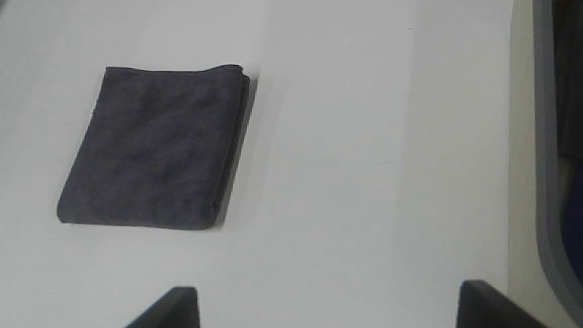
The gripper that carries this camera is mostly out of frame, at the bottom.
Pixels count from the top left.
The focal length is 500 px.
Operator check: the grey towel located at (152, 166) left or right of TCP?
left

I want to know how far the grey towel located at (152, 166) is from the camera.
45.4 centimetres

